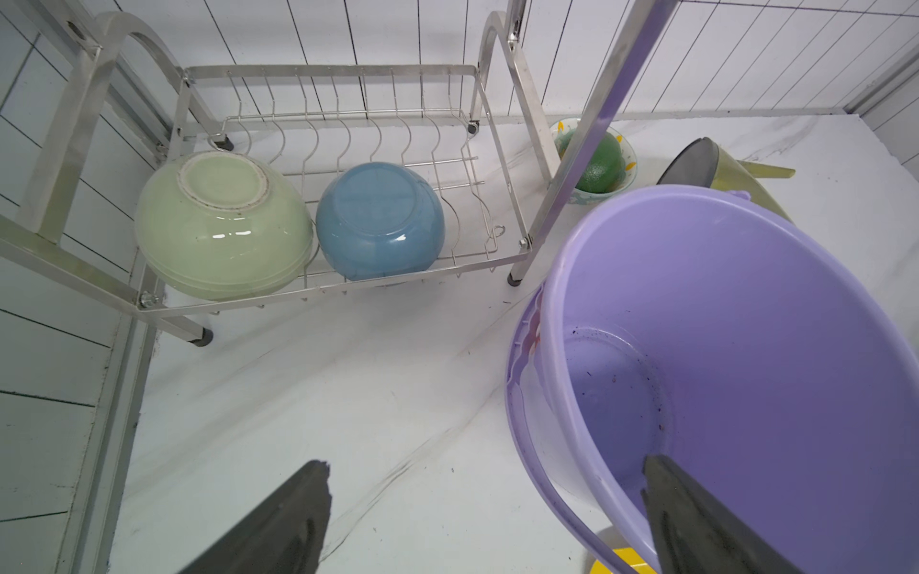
Query: Quick check: width of the blue bowl located at <381, 232> (meters)?
Result: Somewhere near 0.106 meters.
Query: How far into the scene is the blue bowl located at <381, 232>, counting from the camera (meters)?
Result: Maybe 0.257 meters.
